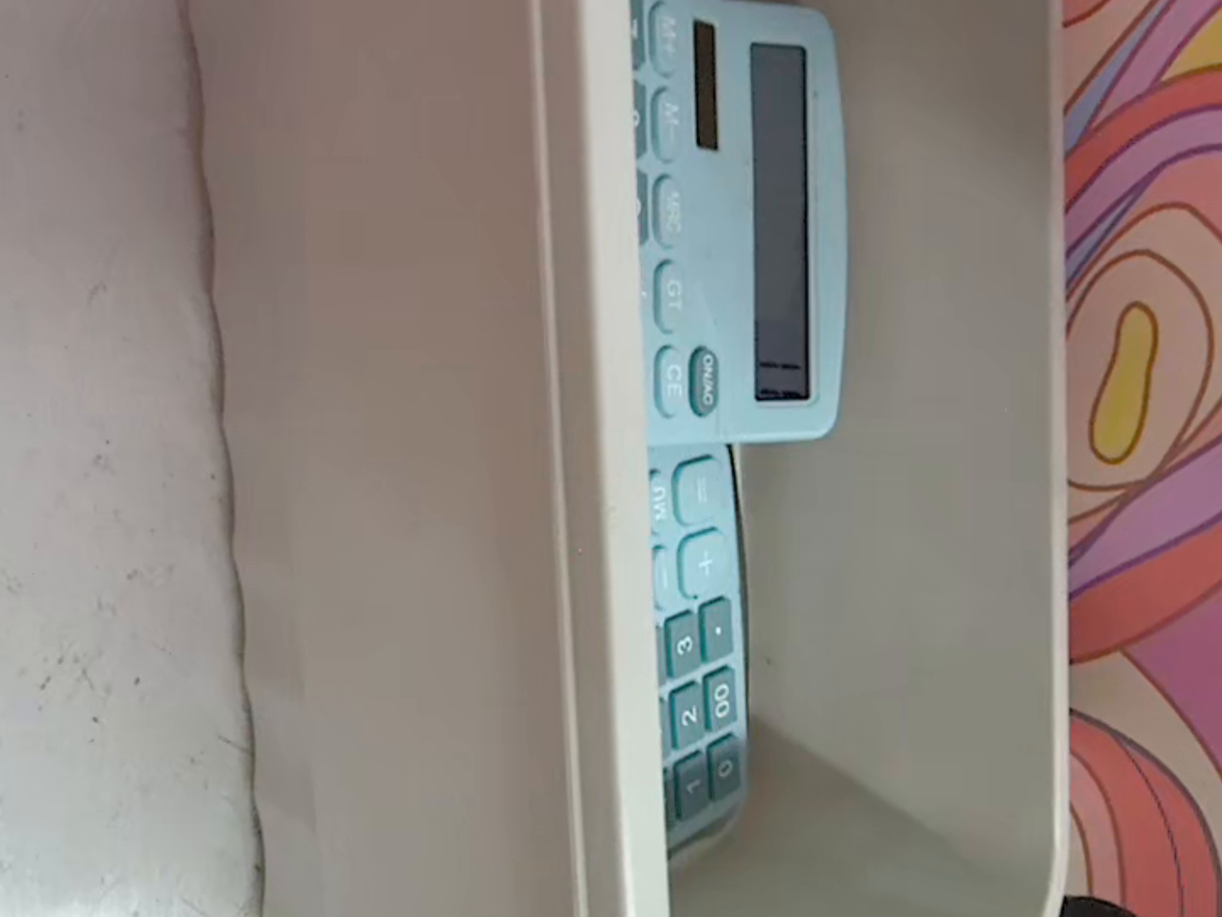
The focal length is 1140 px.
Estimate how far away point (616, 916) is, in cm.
17.9
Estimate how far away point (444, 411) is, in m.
0.205
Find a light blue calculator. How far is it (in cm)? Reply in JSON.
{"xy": [738, 116], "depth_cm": 32.5}
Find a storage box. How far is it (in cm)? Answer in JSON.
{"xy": [478, 575], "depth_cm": 20.3}
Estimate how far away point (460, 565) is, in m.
0.207
